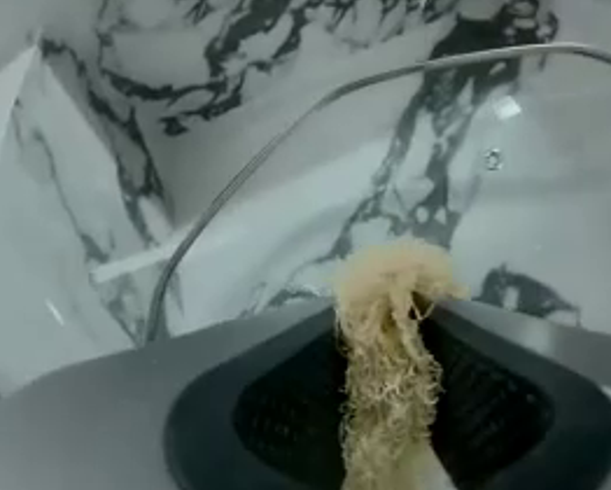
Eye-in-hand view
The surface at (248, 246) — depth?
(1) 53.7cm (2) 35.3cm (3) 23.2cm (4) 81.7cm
3
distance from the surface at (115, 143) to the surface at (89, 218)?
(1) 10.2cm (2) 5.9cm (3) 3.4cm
2
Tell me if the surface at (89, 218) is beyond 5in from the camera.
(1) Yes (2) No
1
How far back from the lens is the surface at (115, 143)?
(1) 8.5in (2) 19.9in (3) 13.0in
1
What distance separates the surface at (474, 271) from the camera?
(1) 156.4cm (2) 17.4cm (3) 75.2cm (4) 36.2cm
2
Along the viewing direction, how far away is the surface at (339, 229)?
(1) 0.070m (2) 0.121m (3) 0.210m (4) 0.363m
3
